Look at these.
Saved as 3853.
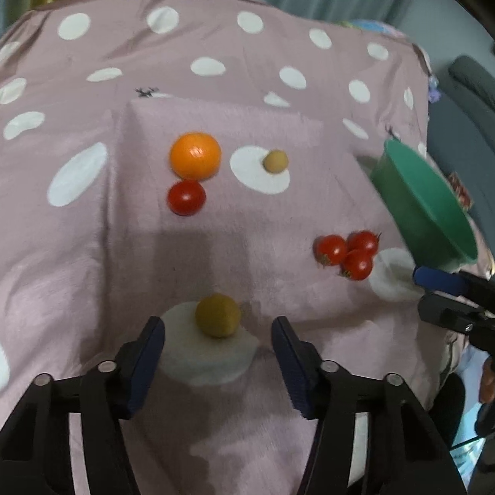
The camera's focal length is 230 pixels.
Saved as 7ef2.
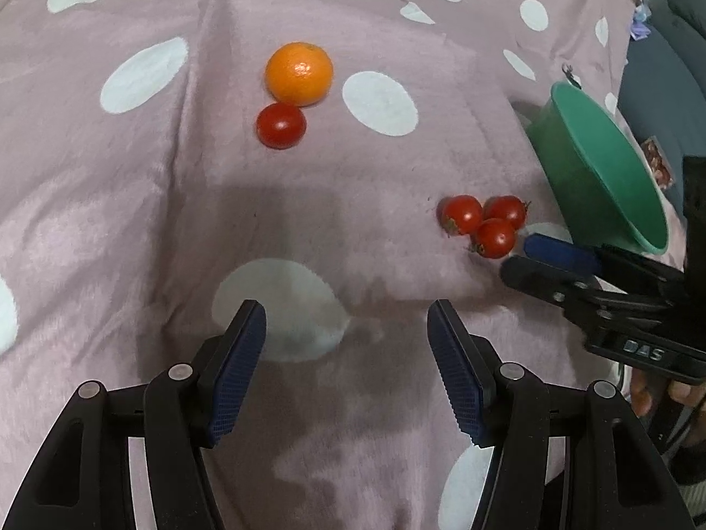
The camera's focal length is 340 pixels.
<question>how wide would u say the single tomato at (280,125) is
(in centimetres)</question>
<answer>3.1</answer>
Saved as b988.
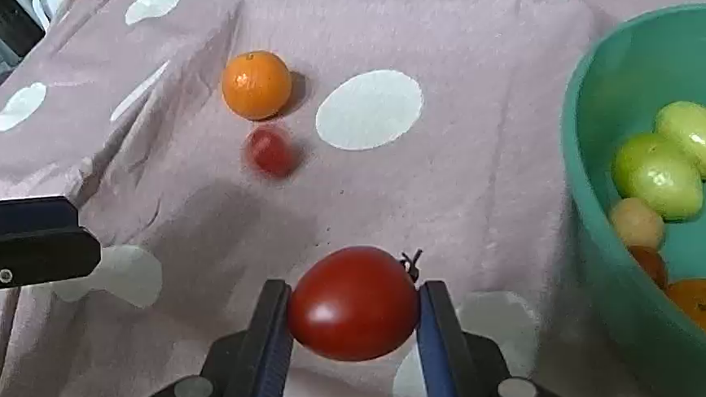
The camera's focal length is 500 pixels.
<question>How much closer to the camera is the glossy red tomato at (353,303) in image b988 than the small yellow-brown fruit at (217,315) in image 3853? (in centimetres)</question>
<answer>3.3</answer>
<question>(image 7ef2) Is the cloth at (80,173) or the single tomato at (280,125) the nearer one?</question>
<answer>cloth</answer>
